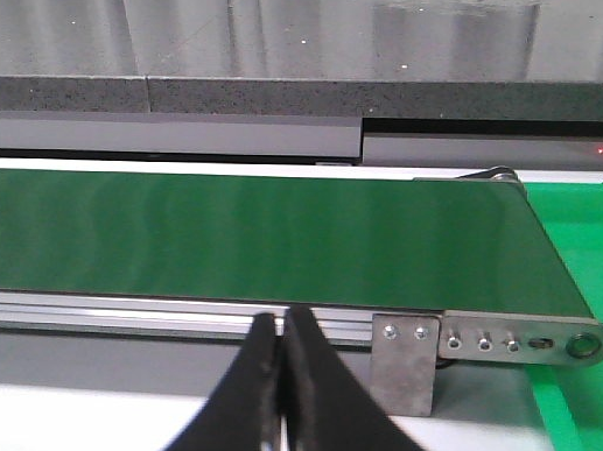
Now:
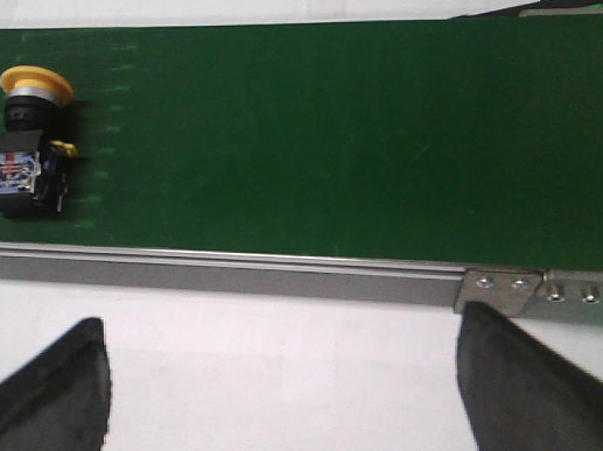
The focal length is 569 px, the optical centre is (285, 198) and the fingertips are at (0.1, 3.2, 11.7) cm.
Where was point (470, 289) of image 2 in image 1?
[378, 342]
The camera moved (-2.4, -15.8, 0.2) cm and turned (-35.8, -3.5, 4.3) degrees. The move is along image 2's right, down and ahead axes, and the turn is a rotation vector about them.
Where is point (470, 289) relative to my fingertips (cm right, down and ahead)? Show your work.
In image 1: (378, 342)
Lens distortion: small
Without the rotation = (378, 342) rotated by (35.8, 3.5, -4.3) degrees = (417, -37)
Disparity in y = -37 - 289 = -326 px
Pixels from centre = -37 - 198 = -235 px
Depth = (focal length * move down - pixels from centre * move ahead) / disparity = (569 * (-15.8) - (-235) * 0.2) / (-326) = (-8990.2 - (-47)) / (-326) = -8943.2 / (-326) = 27.4 cm
Right of the camera = (x - centre x) * depth / focal length = (470 - 285) * 27.4 / 569 = 8.9 cm
Down from the camera = (y - centre y) * depth / focal length = (289 - 198) * 27.4 / 569 = 4.4 cm
Offset = (right, down, depth) - fingertips = (8.9, 4.4, 27.4) - (0.1, 3.2, 11.7) = (8.8, 1.2, 15.7) cm
Between the fingers? no
